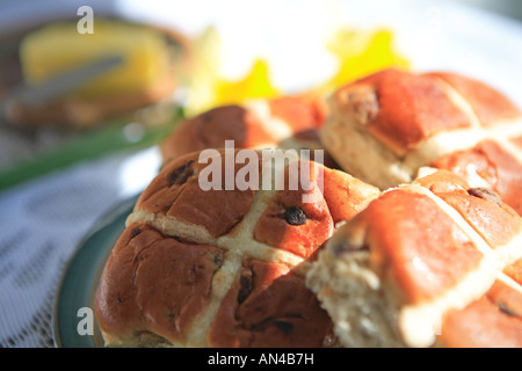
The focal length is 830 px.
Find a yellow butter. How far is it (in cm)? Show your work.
Location: (92, 48)
Opposite edges: (20, 52), (168, 58)
Span in the image = sqrt((168 - 20)**2 + (58 - 52)**2) = 148 px
Real span ~ 9.0 cm
Depth = focal length * real span / span in the image = 830 * 9.0 / 148 = 50.5 cm
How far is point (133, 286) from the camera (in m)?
0.24
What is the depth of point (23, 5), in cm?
57.6
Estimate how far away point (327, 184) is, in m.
0.25
